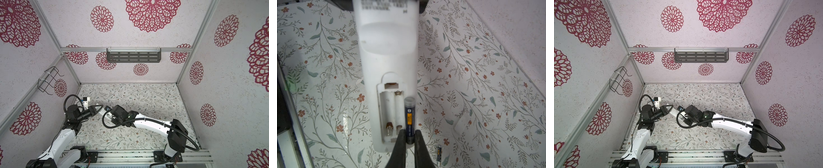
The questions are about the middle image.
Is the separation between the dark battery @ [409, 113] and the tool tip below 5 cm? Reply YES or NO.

YES

